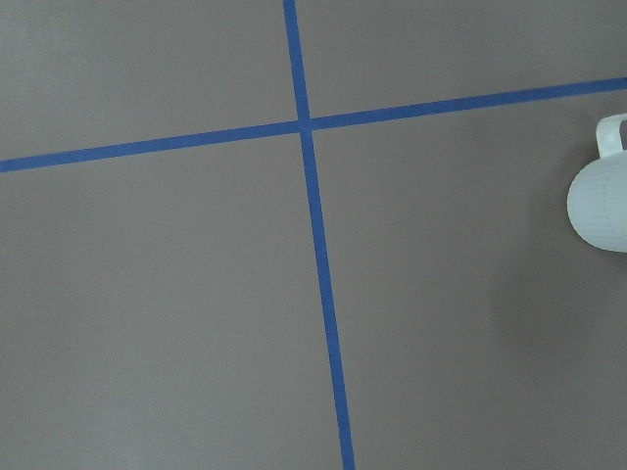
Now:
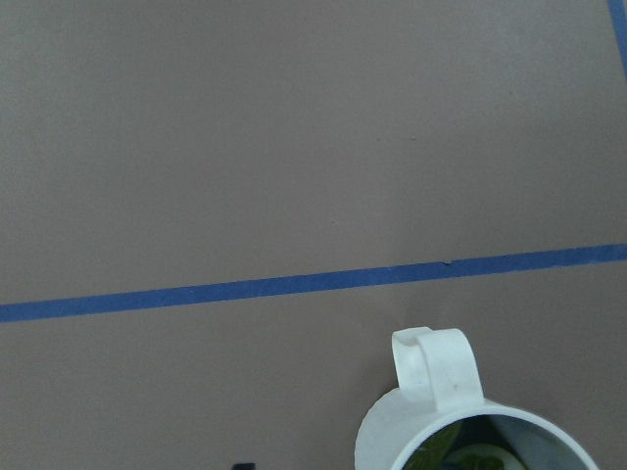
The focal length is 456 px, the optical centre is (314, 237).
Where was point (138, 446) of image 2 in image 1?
[423, 204]
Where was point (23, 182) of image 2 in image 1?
[323, 31]
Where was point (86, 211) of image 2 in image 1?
[372, 50]
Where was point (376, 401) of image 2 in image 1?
[581, 170]
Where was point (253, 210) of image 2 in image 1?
[490, 44]
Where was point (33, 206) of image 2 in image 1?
[333, 48]
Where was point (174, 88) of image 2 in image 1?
out of view
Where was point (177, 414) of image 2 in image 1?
[447, 184]
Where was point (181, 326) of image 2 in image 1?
[445, 127]
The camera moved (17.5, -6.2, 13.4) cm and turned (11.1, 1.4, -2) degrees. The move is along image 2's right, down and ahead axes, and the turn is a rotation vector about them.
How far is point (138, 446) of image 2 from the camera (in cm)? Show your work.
Same point in image 1: (423, 204)
Lens distortion: small
Without the rotation = (423, 204) rotated by (-11.1, -1.4, 2) degrees = (411, 296)
Shift in x = 411 - 138 = 273 px
Pixels from centre = 411 - 314 = 97 px
Depth = (focal length * move right - pixels from centre * move ahead) / shift = (456 * 17.5 - 97 * 13.4) / 273 = (7980 - 1299.8) / 273 = 6680.2 / 273 = 24.5 cm
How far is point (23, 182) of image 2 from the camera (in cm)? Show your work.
Same point in image 1: (323, 31)
Lens distortion: small
Without the rotation = (323, 31) rotated by (-11.1, -1.4, 2) degrees = (317, 130)
Shift in x = 317 - 23 = 294 px
Pixels from centre = 317 - 314 = 3 px
Depth = (focal length * move right - pixels from centre * move ahead) / shift = (456 * 17.5 - 3 * 13.4) / 294 = (7980 - 40.2) / 294 = 7939.8 / 294 = 27.0 cm
